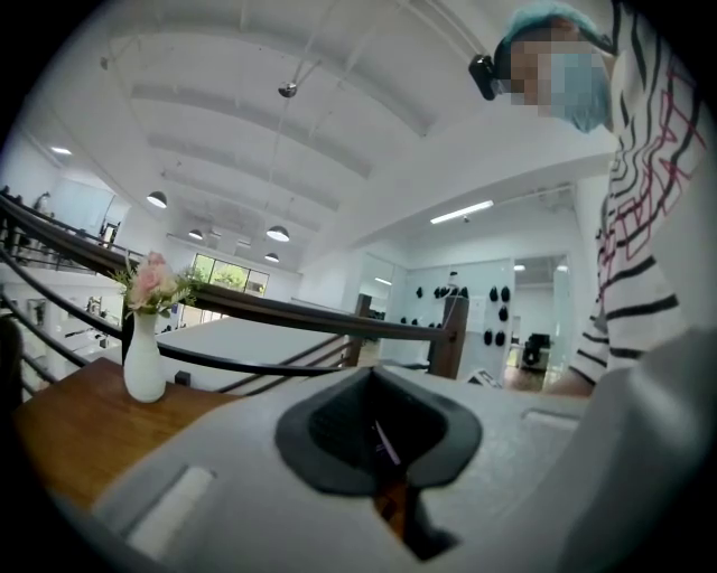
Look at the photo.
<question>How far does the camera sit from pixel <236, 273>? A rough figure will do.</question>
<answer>5.2 meters</answer>
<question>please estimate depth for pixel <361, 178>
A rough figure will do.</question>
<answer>3.4 meters</answer>
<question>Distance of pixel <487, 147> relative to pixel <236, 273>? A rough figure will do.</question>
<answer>7.2 meters</answer>
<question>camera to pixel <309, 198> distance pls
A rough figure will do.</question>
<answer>4.0 meters</answer>
